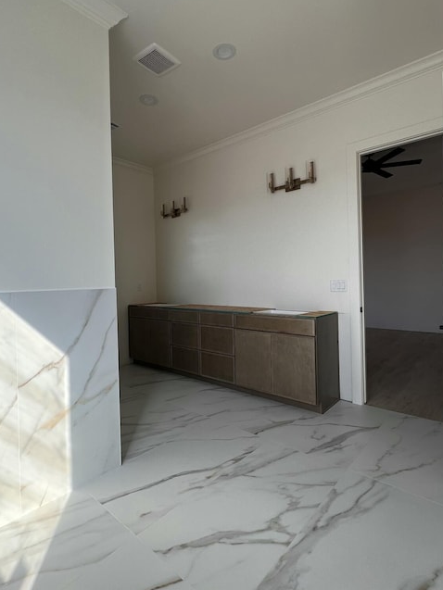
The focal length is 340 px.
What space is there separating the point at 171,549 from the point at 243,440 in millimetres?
1030

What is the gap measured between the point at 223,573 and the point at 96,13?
115 inches

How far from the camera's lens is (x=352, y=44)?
2.37 meters

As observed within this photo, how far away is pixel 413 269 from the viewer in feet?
23.4

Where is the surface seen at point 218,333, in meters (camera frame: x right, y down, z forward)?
(-0.04, 0.40, 3.60)

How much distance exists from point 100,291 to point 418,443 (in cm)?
235

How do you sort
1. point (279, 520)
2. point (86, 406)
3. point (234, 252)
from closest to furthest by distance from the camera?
point (279, 520), point (86, 406), point (234, 252)

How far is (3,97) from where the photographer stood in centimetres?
159

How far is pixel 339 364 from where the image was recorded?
3202 mm

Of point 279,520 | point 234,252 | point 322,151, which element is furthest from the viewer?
point 234,252

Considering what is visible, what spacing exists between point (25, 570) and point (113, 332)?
112 cm

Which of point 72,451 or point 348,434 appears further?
point 348,434

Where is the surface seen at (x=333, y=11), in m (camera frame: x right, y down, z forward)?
(0.70, -1.79, 2.05)

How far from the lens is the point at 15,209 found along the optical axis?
1.65 metres

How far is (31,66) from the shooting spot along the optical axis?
5.53ft

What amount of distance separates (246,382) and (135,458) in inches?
54.8

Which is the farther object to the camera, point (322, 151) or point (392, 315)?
point (392, 315)

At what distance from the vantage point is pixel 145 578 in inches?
53.0

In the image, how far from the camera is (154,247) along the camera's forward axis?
5042mm

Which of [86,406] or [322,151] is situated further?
[322,151]

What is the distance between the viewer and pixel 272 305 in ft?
12.1

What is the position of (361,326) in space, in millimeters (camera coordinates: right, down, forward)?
(1267, 277, 3068)

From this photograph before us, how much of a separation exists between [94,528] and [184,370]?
237 cm
